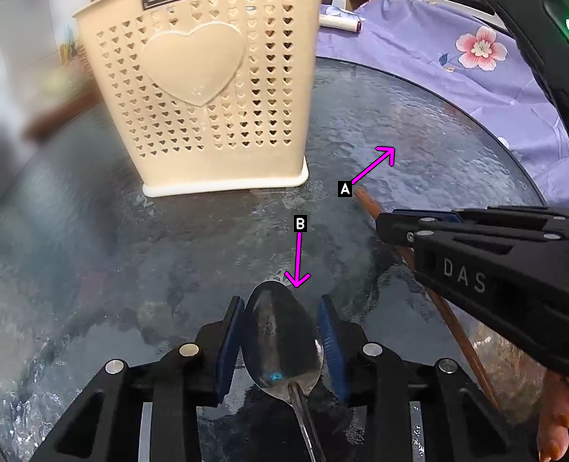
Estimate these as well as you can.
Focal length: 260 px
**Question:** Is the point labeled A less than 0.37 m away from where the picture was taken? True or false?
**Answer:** True.

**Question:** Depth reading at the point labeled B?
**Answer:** 0.140 m.

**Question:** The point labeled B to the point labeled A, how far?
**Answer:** 0.174 m.

